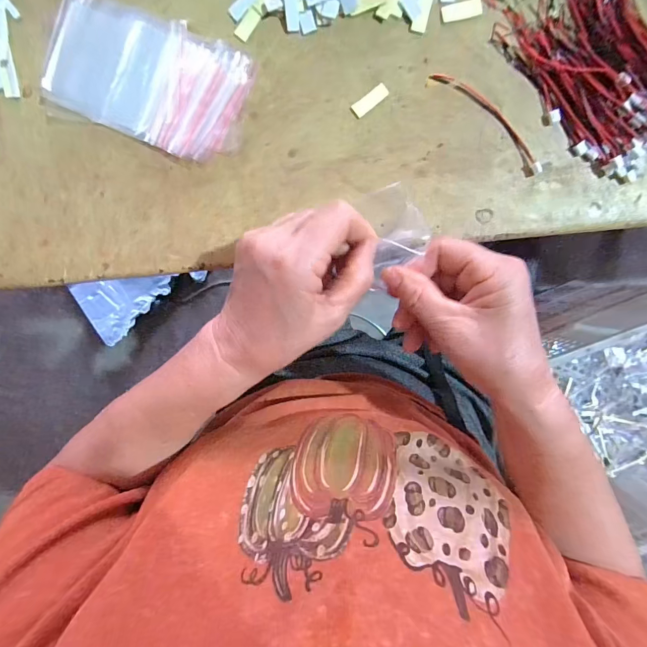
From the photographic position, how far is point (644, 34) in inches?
9.59

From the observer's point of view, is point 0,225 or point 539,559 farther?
point 0,225

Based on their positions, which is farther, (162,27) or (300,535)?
(162,27)

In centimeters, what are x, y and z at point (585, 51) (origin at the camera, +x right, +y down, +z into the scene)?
(18.3, -19.0, 24.4)

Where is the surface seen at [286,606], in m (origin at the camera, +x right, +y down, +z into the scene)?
(-0.018, 0.136, 0.173)

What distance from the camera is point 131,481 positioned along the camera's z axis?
27.3 centimetres

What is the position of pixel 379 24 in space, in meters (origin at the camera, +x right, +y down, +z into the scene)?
(0.040, -0.215, 0.250)

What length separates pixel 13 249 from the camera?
27.7 cm

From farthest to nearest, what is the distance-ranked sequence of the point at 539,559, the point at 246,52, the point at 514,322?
the point at 246,52, the point at 539,559, the point at 514,322

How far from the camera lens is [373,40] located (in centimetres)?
25.3

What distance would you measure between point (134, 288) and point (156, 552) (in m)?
0.950

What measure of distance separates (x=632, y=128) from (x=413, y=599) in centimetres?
33.4

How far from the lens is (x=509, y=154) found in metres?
0.260

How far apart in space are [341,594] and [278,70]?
1.097 feet

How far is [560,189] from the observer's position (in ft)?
0.867

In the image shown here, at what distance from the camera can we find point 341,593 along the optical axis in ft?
0.591

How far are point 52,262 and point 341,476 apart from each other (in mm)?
275

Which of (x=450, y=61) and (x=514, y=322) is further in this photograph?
(x=450, y=61)

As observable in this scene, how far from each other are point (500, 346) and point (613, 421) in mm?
694

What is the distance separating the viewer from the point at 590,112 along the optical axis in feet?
0.820

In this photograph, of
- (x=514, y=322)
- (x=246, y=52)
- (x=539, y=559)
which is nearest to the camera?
(x=514, y=322)

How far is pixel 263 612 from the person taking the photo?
0.171 meters

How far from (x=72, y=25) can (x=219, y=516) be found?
0.354 meters
